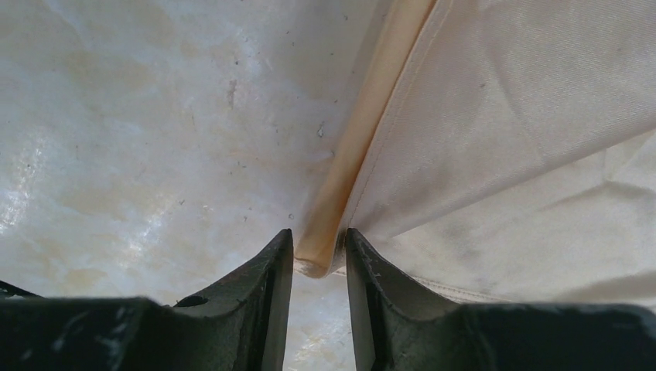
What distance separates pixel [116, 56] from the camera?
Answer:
12.5 cm
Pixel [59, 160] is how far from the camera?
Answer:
14.7 cm
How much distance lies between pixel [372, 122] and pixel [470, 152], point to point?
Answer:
4.7 cm
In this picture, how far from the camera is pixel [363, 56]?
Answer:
12.7 cm
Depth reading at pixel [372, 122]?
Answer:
14.0 cm
